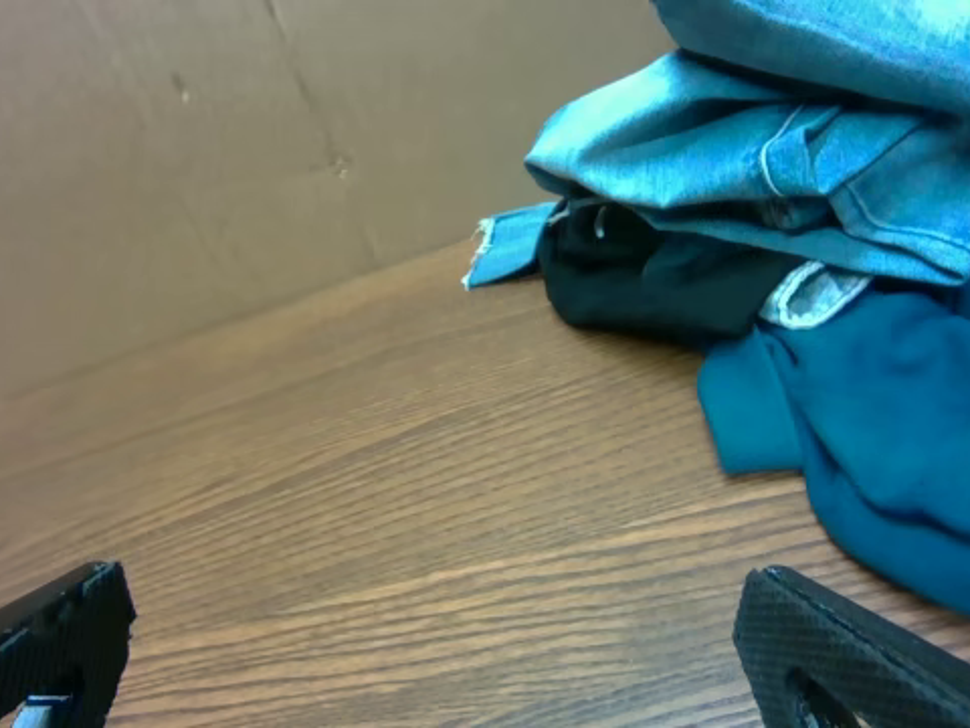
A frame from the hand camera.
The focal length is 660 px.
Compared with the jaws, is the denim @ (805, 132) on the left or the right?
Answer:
Right
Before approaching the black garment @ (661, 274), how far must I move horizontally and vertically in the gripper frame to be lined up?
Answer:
Right 122 millimeters; down 33 millimeters
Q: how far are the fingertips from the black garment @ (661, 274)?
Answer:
298 millimeters
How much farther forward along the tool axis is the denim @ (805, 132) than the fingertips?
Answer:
230 millimeters
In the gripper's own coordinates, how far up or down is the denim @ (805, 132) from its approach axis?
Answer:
Up 44 millimeters
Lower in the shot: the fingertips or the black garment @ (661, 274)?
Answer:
The fingertips
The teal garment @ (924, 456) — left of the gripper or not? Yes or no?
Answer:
No
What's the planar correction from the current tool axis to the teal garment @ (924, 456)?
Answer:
Right 178 millimeters; down 58 millimeters
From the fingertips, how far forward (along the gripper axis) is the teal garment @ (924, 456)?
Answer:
130 millimeters
